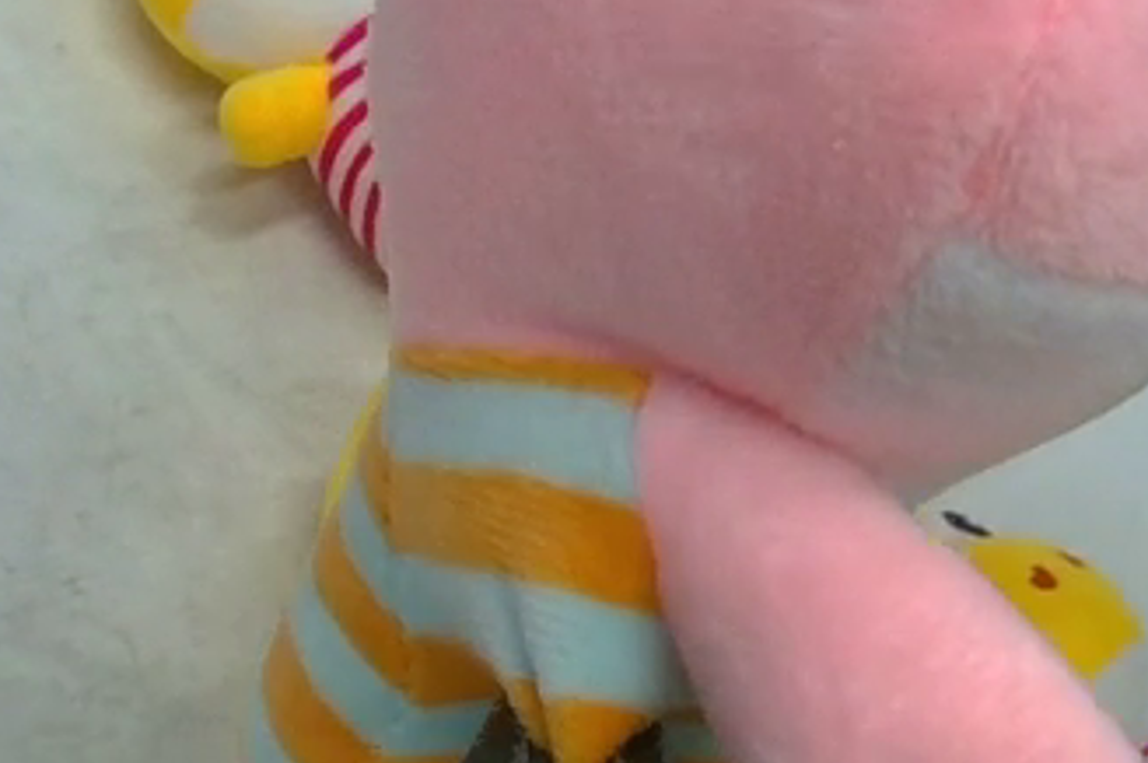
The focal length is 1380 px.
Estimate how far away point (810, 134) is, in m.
0.101
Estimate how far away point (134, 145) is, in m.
0.434
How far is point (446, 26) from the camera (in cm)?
11.3
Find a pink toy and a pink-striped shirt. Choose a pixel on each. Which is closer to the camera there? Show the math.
Pink toy: at (862, 75), depth ~ 9.8 cm
Pink-striped shirt: at (341, 141), depth ~ 42.4 cm
Comparison: 9.8 < 42.4
Answer: pink toy
